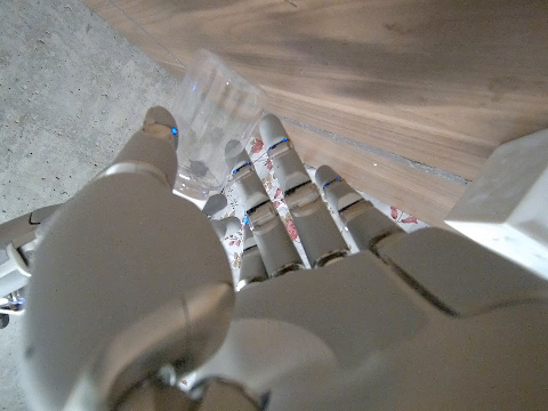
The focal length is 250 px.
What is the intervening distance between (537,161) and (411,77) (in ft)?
0.230

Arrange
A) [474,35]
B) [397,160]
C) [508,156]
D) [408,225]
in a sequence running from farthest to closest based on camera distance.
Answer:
[408,225], [397,160], [508,156], [474,35]

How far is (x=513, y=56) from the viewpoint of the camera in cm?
12.0

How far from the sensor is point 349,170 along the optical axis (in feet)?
1.538

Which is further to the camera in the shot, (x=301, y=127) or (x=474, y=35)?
(x=301, y=127)

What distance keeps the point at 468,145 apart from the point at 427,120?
31 mm

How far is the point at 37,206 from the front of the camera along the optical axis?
0.579 metres

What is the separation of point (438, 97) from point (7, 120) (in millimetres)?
763

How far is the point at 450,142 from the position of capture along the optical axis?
20.6 cm

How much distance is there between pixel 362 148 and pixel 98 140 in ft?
2.111

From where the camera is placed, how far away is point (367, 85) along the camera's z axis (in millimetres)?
196

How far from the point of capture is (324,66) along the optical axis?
20.5 cm

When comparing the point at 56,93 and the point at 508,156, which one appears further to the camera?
the point at 56,93

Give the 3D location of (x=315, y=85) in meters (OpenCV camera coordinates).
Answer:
(0.035, -0.099, 0.240)

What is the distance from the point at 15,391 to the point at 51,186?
2.385 ft

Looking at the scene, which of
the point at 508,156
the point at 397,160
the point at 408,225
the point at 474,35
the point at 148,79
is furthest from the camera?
the point at 148,79

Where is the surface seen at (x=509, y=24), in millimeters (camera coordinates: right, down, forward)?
(85, -61, 109)

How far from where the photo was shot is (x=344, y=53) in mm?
176

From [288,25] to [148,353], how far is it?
0.200 m

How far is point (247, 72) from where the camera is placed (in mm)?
314

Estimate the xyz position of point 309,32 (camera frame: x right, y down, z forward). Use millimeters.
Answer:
(22, -105, 176)

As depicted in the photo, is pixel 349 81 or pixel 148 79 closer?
pixel 349 81

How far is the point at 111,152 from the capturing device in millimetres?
646
